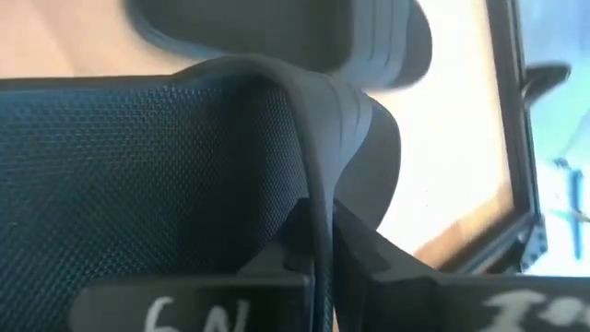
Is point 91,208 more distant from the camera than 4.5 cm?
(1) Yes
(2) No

(1) Yes

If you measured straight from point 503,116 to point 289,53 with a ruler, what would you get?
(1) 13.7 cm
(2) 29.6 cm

(2) 29.6 cm

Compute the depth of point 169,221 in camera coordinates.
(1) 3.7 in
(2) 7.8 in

(1) 3.7 in

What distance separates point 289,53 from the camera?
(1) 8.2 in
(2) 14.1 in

(1) 8.2 in

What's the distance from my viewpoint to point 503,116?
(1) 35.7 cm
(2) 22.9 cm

(1) 35.7 cm

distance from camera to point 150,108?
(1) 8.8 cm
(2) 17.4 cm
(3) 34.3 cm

(1) 8.8 cm

